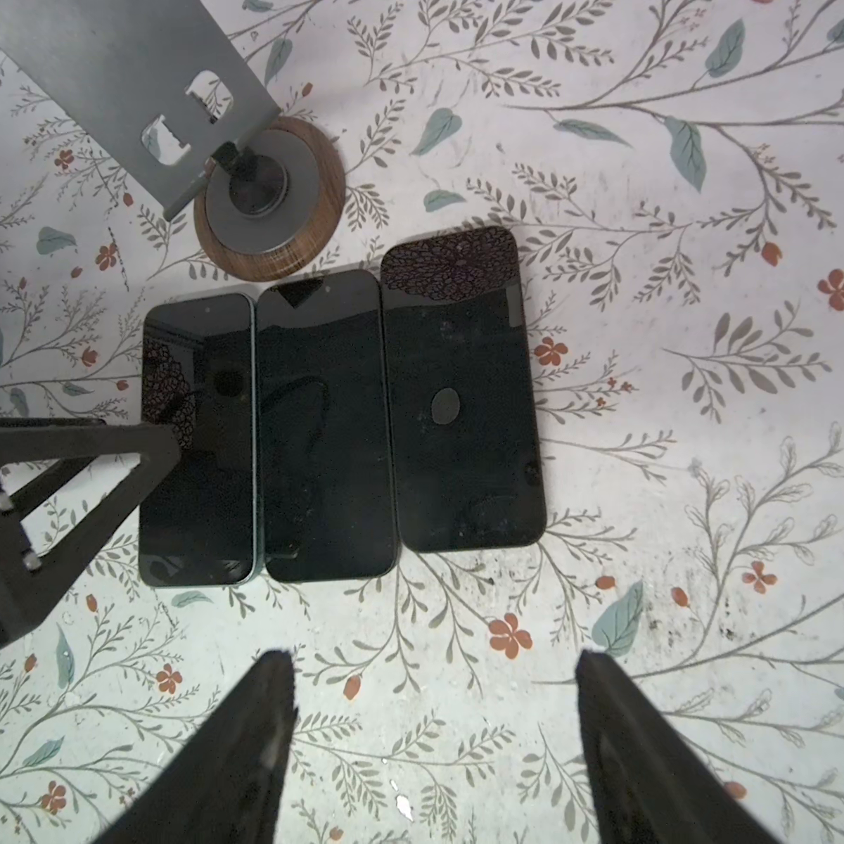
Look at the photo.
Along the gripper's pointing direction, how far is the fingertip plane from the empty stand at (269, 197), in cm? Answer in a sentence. The empty stand at (269, 197) lies ahead of the gripper tips, along the gripper axis, by 22.3 centimeters.
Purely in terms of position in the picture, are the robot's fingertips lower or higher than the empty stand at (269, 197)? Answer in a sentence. The robot's fingertips are lower in the picture.
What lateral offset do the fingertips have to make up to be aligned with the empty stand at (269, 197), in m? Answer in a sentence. Taken left-right from the claw, the empty stand at (269, 197) is located 0.089 meters left.
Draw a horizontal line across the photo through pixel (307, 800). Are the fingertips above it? Yes.
